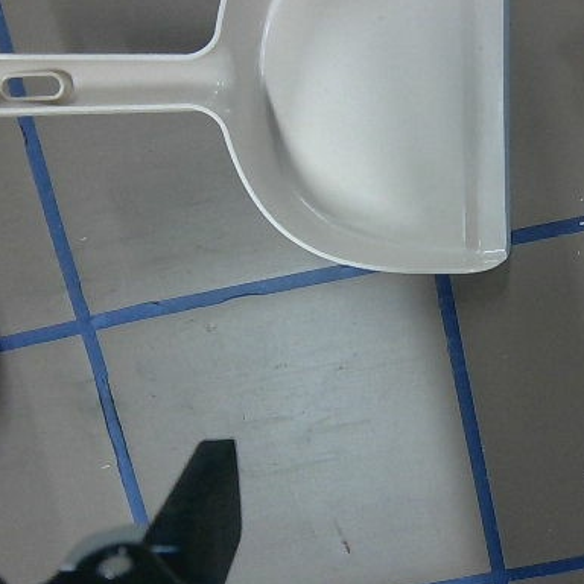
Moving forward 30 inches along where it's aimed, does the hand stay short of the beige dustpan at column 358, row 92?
no
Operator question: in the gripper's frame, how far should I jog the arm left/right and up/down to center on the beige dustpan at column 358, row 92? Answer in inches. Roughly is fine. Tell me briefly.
Shift 2 inches left and 4 inches up.
